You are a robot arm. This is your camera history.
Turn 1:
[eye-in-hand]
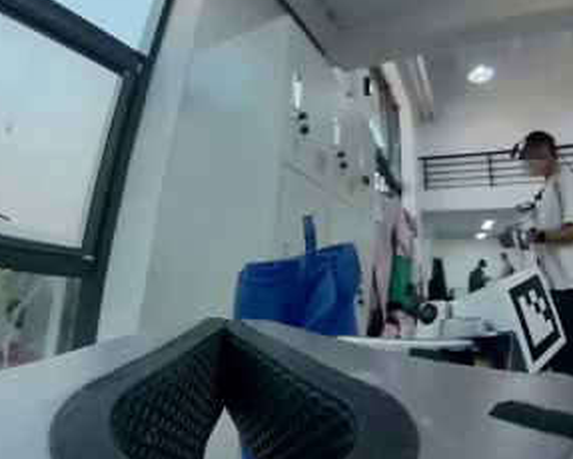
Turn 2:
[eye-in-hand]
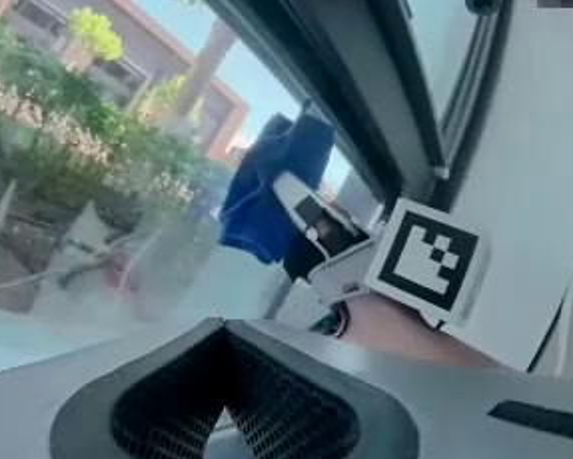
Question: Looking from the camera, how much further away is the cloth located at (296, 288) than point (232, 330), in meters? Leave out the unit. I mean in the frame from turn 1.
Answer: 0.078

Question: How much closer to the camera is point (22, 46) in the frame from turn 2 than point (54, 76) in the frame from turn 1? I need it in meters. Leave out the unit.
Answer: 0.627

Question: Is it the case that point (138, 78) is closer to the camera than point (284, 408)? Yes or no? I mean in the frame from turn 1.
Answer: No.

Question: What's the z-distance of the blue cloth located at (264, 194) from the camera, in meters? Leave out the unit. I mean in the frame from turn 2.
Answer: 0.279

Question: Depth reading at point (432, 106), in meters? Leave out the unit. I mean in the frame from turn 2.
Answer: 0.375

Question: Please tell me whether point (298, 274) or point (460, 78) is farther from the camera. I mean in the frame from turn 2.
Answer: point (460, 78)

